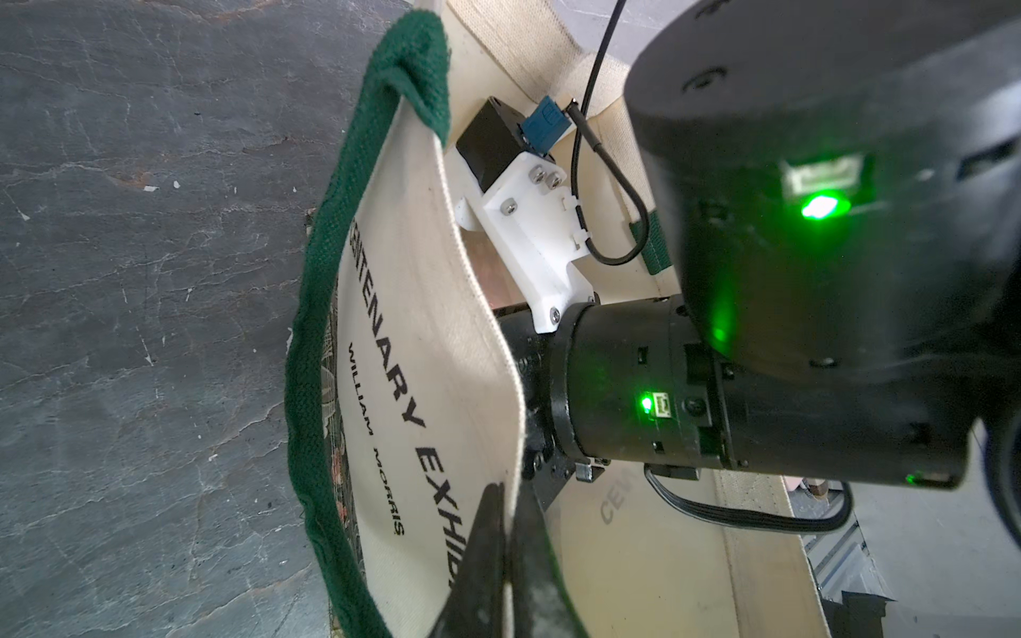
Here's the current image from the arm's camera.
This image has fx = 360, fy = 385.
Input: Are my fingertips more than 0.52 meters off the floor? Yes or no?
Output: no
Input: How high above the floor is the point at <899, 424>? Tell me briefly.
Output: It's 0.273 meters up.
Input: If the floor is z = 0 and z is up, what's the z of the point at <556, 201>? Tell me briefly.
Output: Its height is 0.206 meters.
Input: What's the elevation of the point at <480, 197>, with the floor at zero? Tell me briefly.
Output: Its height is 0.191 meters.
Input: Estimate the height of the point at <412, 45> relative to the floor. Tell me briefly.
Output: Its height is 0.242 meters.
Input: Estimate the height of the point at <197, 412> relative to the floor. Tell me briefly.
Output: It's 0.000 meters up.
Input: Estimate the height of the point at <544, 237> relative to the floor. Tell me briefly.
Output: It's 0.200 meters up.
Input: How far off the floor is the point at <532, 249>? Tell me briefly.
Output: Its height is 0.198 meters.
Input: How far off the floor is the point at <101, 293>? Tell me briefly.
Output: Its height is 0.000 meters.
